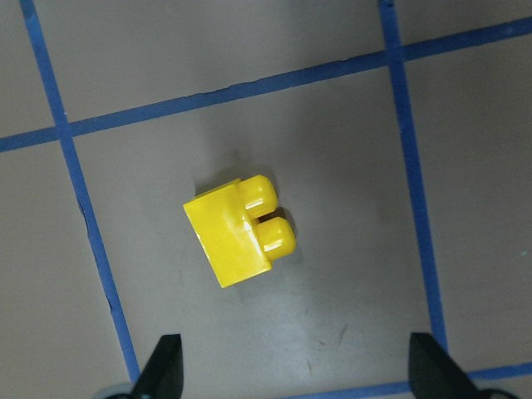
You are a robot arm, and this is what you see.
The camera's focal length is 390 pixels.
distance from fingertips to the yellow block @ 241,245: 0.100 m
